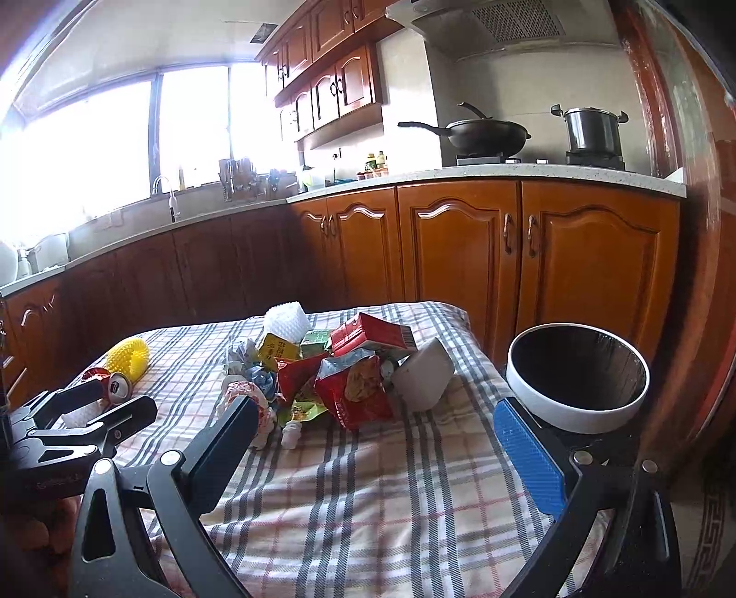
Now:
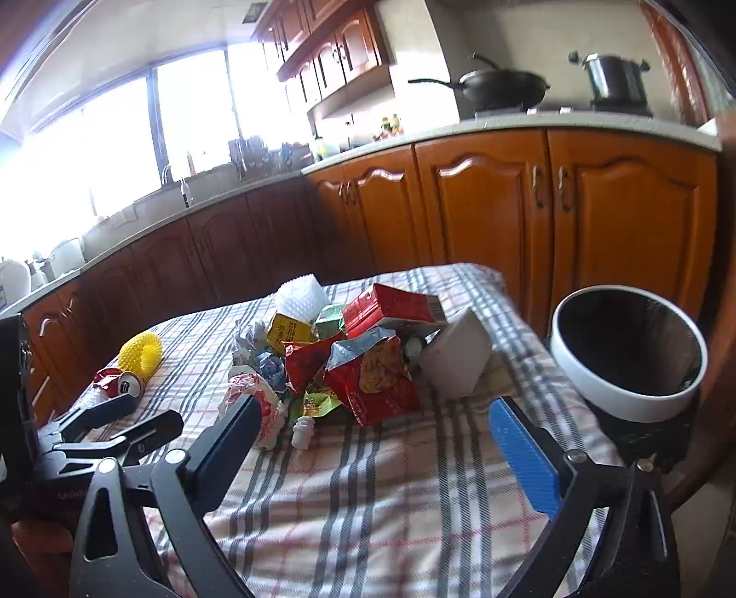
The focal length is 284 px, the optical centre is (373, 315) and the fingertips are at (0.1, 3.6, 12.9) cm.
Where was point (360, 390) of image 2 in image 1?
[345, 398]
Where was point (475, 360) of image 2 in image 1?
[439, 381]
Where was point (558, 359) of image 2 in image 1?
[511, 383]
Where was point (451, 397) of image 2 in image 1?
[417, 409]
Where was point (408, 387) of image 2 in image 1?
[382, 399]
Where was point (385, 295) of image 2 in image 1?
[368, 323]
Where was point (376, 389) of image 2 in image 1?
[356, 398]
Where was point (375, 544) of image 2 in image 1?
[356, 523]
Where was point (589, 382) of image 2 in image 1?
[537, 401]
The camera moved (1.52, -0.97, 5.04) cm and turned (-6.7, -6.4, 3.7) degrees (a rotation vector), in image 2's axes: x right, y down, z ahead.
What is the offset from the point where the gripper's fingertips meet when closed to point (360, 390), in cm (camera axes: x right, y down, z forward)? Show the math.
Match in image 1: (345, 398)
Lens distortion: small
Without the rotation = (345, 398) rotated by (6.7, 6.4, -3.7) degrees = (381, 363)
Disparity in y = 363 − 390 = -27 px
Pixels from centre = 363 − 315 = 48 px
Depth = (focal length × move down − pixels from centre × move ahead) ÷ disparity = (284 × (-0.97) − 48 × 5.04) ÷ (-27) = (-275.48 − 241.92) ÷ (-27) = -517.4 ÷ (-27) = 19.2 cm
Right of the camera ≈ -0.9 cm
Down from the camera ≈ 5.2 cm
Offset = (right, down, depth) − fingertips = (-0.9, 5.2, 19.2) − (0.1, 3.6, 12.9) = (-1.0, 1.6, 6.3) cm
Between the fingers? no
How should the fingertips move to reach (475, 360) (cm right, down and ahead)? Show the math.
Match in image 1: (439, 381)
Lens distortion: small
Without the rotation = (439, 381) rotated by (6.7, 6.4, -3.7) degrees = (475, 343)
Disparity in y = 343 − 360 = -17 px
Pixels from centre = 343 − 315 = 28 px
Depth = (focal length × move down − pixels from centre × move ahead) ÷ disparity = (284 × (-0.97) − 28 × 5.04) ÷ (-17) = (-275.48 − 141.12) ÷ (-17) = -416.6 ÷ (-17) = 24.5 cm
Right of the camera ≈ 9.3 cm
Down from the camera ≈ 4.1 cm
Offset = (right, down, depth) − fingertips = (9.3, 4.1, 24.5) − (0.1, 3.6, 12.9) = (9.2, 0.5, 11.6) cm
Between the fingers? no
